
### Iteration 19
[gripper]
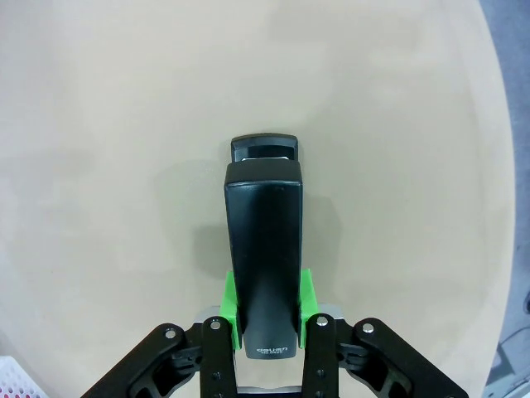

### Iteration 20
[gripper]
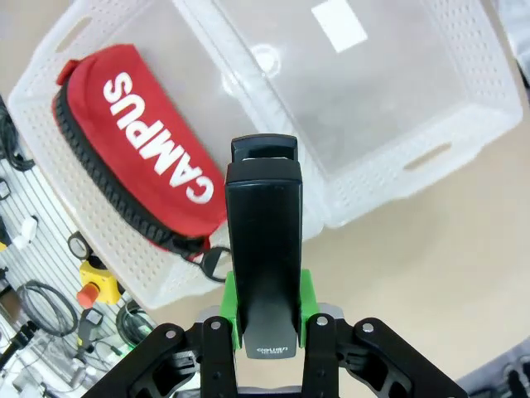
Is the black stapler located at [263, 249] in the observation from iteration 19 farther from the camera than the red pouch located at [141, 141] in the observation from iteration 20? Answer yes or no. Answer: No
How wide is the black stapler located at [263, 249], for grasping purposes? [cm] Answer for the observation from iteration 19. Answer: 2.5 centimetres
